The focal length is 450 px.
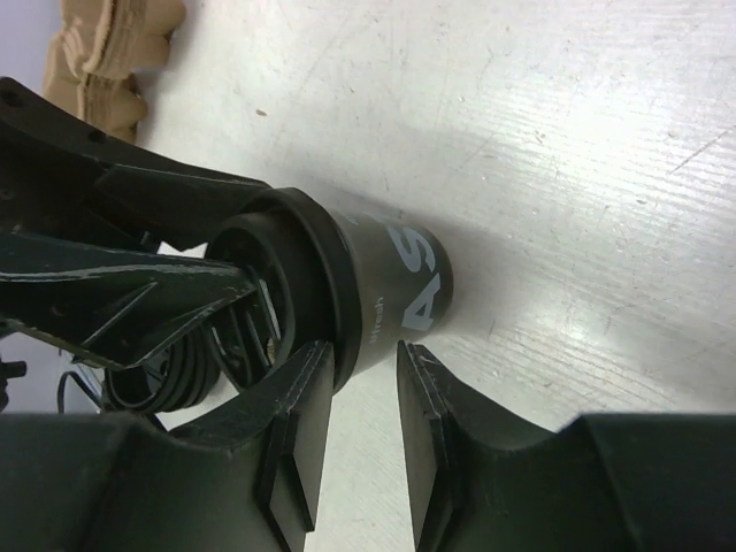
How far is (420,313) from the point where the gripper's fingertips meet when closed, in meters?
0.05

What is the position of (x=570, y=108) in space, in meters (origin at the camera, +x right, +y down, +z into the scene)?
(0.086, -0.069, 0.188)

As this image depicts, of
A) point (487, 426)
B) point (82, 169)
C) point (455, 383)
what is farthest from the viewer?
point (82, 169)

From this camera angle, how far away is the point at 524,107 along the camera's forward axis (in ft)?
0.66

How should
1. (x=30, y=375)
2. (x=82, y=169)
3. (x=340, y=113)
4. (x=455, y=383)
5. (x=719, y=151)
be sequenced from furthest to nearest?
(x=30, y=375) → (x=340, y=113) → (x=82, y=169) → (x=719, y=151) → (x=455, y=383)

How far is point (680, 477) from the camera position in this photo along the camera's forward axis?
3.0 cm

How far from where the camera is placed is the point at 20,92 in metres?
0.18

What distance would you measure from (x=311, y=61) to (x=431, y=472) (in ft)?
0.88

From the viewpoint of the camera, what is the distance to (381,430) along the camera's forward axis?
275 millimetres

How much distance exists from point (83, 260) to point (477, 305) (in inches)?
6.68

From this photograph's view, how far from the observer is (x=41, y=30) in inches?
21.62

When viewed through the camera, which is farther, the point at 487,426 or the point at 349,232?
the point at 349,232

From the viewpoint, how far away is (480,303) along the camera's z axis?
0.22 metres

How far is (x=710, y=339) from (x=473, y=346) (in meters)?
0.10

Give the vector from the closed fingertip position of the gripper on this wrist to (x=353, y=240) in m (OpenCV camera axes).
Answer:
(-0.001, -0.031, 0.011)

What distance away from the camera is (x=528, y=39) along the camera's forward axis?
0.646 ft

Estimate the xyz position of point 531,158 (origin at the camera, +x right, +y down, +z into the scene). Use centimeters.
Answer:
(7.4, -5.2, 20.1)

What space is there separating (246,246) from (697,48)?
6.92 inches

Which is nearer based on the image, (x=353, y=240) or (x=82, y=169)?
(x=353, y=240)

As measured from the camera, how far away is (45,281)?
15.5cm

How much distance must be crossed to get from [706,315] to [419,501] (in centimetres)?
13.2

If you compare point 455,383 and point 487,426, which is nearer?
point 487,426

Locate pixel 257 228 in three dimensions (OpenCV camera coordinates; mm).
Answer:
(-37, -16, 156)

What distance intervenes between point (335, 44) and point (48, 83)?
340 millimetres

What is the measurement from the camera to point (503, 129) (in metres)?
0.21

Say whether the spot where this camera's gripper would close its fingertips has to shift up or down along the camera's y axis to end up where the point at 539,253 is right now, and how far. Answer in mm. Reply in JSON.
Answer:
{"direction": "up", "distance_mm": 28}

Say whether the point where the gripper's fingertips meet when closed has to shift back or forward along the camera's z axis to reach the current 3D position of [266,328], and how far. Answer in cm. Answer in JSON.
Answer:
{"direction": "forward", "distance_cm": 2.1}
